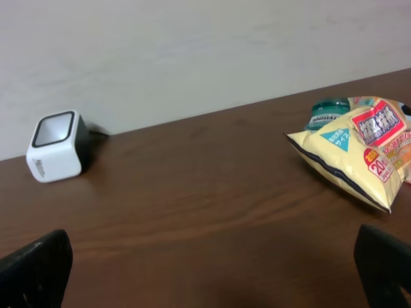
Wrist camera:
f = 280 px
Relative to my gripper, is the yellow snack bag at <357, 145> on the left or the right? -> From what I can see, right.
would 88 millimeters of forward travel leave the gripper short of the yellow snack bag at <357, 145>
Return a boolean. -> True
